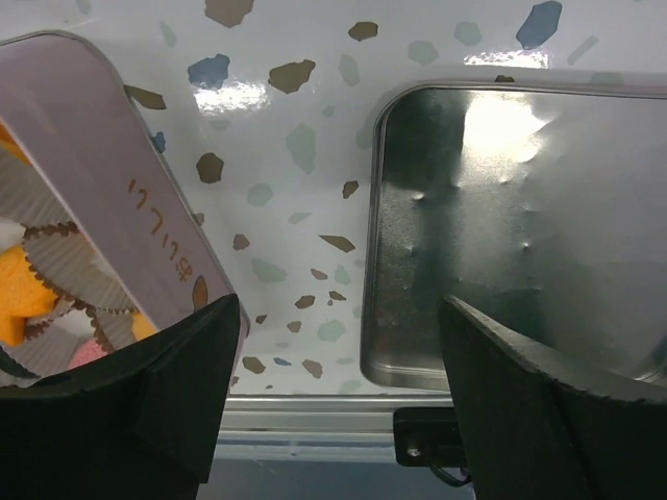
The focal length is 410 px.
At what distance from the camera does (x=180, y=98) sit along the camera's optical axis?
165 millimetres

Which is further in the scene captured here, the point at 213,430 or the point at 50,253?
the point at 50,253

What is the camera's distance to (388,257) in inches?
8.21

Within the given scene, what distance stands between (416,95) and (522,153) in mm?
52

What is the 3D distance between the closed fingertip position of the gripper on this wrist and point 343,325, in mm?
97

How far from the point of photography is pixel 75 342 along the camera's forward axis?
0.25 meters

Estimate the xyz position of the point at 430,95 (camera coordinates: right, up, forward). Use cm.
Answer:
(3.4, 6.2, 15.7)

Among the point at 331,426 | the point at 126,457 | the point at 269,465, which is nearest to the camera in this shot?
the point at 126,457

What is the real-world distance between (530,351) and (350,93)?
0.379ft

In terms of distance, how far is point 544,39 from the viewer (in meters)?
0.14

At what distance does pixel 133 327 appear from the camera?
8.86 inches

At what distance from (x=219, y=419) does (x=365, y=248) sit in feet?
0.36

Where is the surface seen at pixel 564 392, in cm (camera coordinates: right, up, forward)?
(3.6, -2.2, 6.6)

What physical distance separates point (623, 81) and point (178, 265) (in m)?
0.20

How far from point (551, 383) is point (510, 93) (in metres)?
0.12

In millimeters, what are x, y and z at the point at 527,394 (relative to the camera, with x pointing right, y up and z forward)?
(36, -27, 79)

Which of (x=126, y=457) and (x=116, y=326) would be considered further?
(x=116, y=326)

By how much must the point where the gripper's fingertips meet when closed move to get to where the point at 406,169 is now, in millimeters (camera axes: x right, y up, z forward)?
(30, 56, 28)

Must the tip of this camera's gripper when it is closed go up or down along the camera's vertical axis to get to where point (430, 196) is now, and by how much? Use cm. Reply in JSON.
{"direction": "up", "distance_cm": 4.5}

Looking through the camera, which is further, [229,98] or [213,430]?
[229,98]

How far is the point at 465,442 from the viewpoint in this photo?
11.9 cm

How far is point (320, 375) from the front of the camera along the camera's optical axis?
0.910ft

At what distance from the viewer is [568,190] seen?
6.99 inches

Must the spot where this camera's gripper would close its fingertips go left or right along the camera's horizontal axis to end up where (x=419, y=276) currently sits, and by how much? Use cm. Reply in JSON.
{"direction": "right", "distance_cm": 4.2}

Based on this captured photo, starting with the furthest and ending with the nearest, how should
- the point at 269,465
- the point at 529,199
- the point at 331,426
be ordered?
the point at 269,465 → the point at 331,426 → the point at 529,199

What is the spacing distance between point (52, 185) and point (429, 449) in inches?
11.52

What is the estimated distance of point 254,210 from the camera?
0.20m
